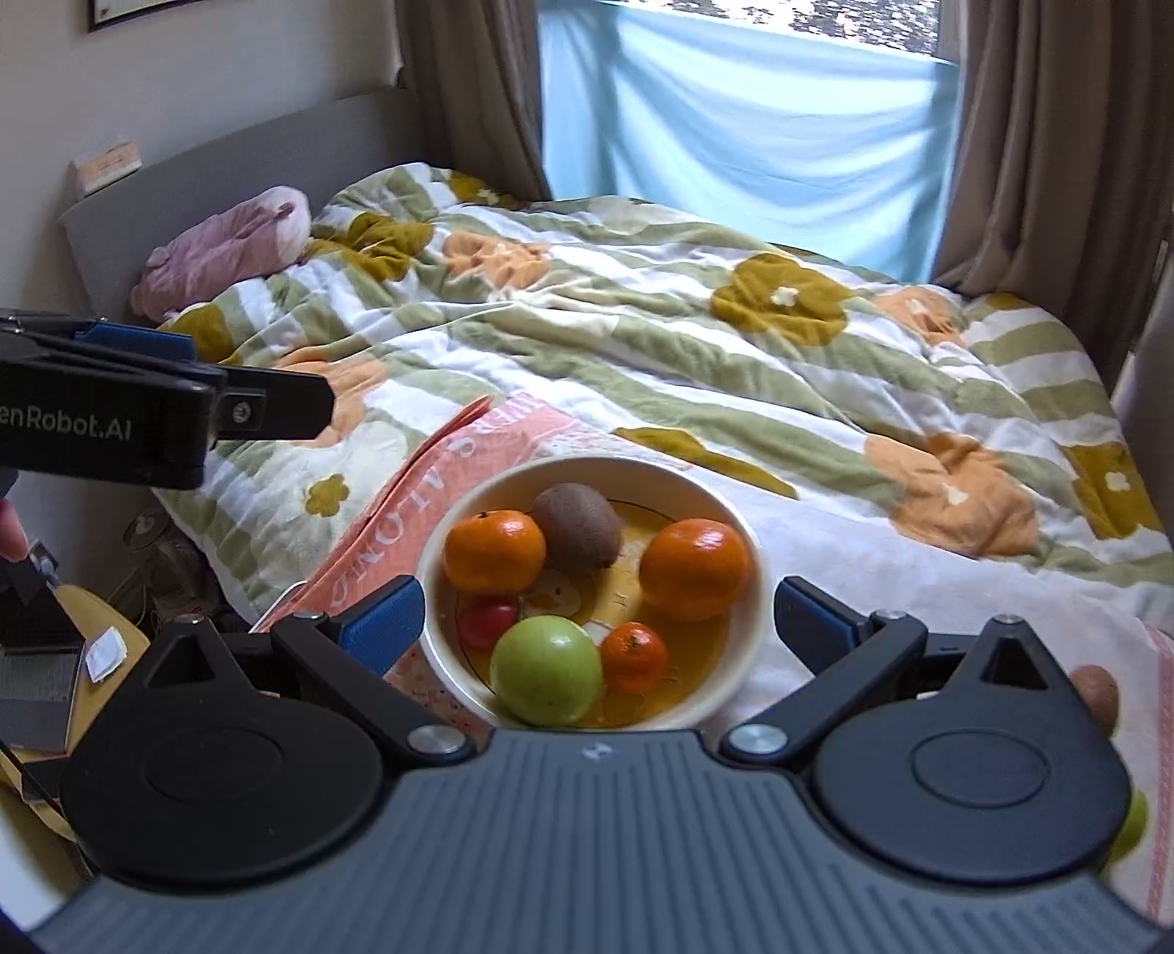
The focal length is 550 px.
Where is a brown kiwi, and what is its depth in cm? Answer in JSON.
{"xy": [577, 521], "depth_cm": 31.7}
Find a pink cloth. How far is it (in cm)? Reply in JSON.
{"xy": [254, 240], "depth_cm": 84.8}
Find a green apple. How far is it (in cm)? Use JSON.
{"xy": [544, 667], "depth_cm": 24.0}
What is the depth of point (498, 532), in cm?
29.1
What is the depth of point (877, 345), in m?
0.778
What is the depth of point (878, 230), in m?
1.245
